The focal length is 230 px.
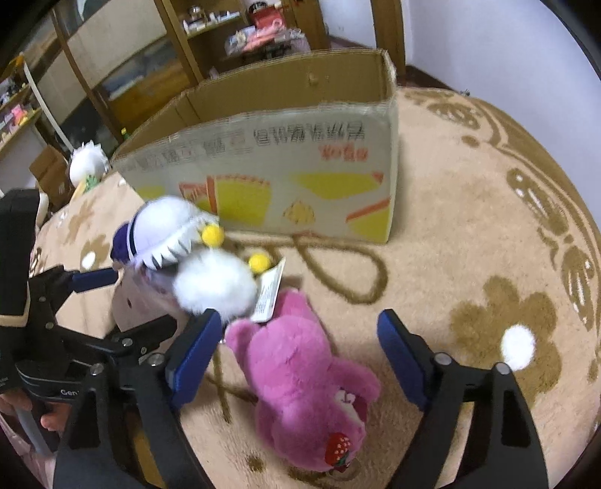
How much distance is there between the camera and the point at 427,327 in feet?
0.429

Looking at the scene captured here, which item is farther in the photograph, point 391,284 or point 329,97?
point 329,97

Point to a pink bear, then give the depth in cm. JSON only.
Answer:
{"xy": [300, 380], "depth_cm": 10.4}

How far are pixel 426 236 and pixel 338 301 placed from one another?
0.086 m

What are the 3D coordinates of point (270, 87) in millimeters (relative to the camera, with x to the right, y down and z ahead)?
(-32, -176, 205)

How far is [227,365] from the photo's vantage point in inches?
6.01

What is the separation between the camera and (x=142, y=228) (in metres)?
0.133

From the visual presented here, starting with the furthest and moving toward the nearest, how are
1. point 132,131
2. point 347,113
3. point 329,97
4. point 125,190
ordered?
point 132,131 → point 125,190 → point 329,97 → point 347,113

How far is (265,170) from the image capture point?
0.132 meters

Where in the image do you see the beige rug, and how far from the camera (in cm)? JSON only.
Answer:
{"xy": [488, 263], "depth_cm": 13.9}

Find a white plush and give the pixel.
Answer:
(88,161)

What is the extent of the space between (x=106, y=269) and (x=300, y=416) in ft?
0.713

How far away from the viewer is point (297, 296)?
14.7 cm

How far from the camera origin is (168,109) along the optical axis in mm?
208

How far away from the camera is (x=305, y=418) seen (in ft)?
0.299

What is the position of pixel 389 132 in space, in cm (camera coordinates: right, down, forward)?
(4.1, -5.3, 9.0)

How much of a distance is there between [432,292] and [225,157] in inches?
6.42

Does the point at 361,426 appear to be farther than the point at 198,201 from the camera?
No

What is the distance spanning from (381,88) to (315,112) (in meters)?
0.146

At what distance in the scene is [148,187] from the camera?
17.7cm
